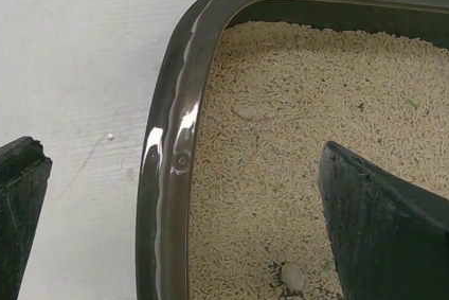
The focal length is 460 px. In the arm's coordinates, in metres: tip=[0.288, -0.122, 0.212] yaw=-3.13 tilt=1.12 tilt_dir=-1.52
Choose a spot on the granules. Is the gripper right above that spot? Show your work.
Granules: pixel (362, 102)
Spot straight below the gripper: (197, 169)
Offset right in the picture ≈ 0.114 m
Offset up in the picture ≈ 0.056 m
Picture right, in the arm's axes = (cos(yaw), sin(yaw)) = (cos(-3.13), sin(-3.13)) = (-1.000, -0.012)
Picture up, in the arm's axes = (-sin(yaw), cos(yaw)) = (0.012, -1.000)
Move = offset right · picture right + offset up · picture up = 0.114 · (-1.000, -0.012) + 0.056 · (0.012, -1.000) = (-0.113, -0.057) m
Goal = tip + move = (0.288, -0.122) + (-0.113, -0.057) = (0.175, -0.179) m
Distance to move = √((-0.113)² + (-0.057)²) = 0.127 m
Lined up (within 0.02 m)? 0.127 ≥ 0.02, so no
